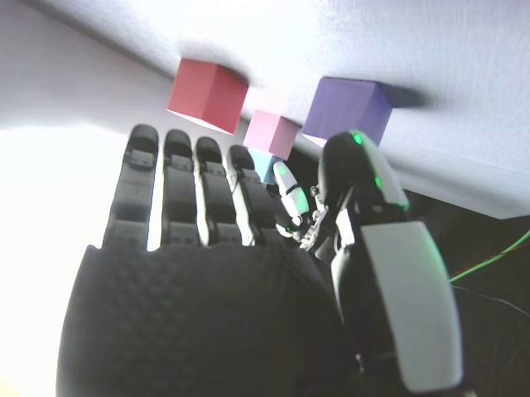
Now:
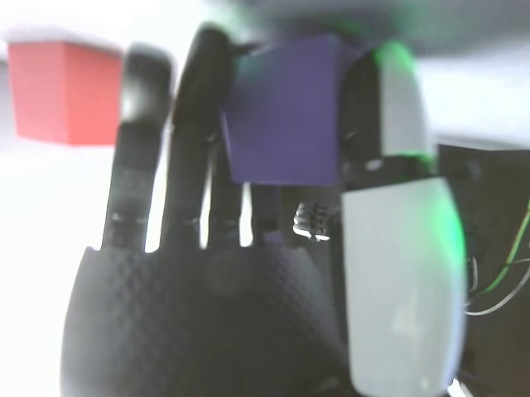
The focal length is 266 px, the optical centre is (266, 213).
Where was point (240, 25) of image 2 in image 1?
[320, 66]
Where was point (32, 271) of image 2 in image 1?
[108, 210]
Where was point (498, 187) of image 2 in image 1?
[503, 248]
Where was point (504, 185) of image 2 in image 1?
[509, 248]
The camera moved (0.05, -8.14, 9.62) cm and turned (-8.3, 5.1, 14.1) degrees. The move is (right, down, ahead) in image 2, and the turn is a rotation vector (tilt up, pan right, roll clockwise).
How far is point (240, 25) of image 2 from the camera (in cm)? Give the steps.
Match in image 1: (320, 66)
Lens distortion: too large to triangulate
Estimated depth ≈ 8.1 cm
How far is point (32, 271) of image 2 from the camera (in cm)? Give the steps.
Match in image 1: (108, 210)
Lens distortion: too large to triangulate
Estimated depth ≈ 37.0 cm
